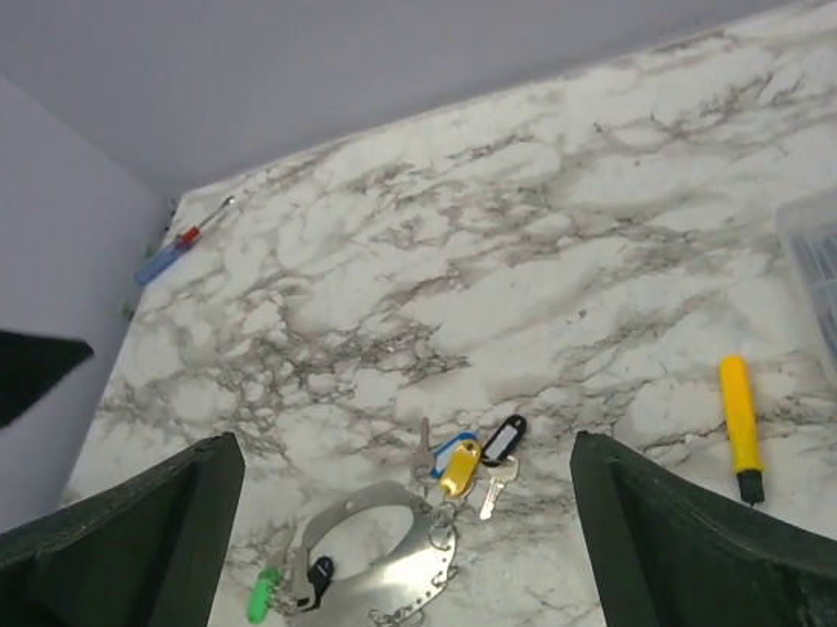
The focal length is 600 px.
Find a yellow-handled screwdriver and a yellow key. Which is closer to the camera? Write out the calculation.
Yellow-handled screwdriver: at (736, 390), depth ≈ 39.1 cm
Yellow key: at (461, 470), depth ≈ 47.8 cm
Depths: 39.1 < 47.8
Answer: yellow-handled screwdriver
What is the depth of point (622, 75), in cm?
57.8
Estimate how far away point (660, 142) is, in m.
0.522
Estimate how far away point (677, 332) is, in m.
0.444
